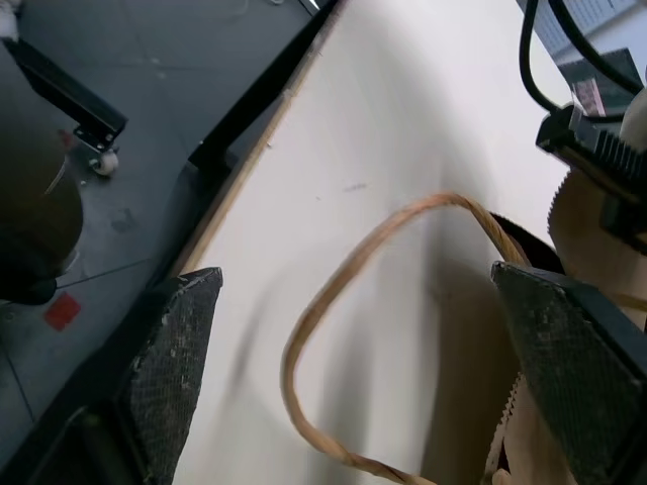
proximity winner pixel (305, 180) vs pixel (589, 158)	pixel (589, 158)
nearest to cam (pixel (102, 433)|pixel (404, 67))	pixel (102, 433)
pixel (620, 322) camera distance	7 centimetres
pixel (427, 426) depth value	16 centimetres
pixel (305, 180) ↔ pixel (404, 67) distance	14 centimetres
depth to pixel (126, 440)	6 centimetres
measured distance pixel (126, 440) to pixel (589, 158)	14 centimetres
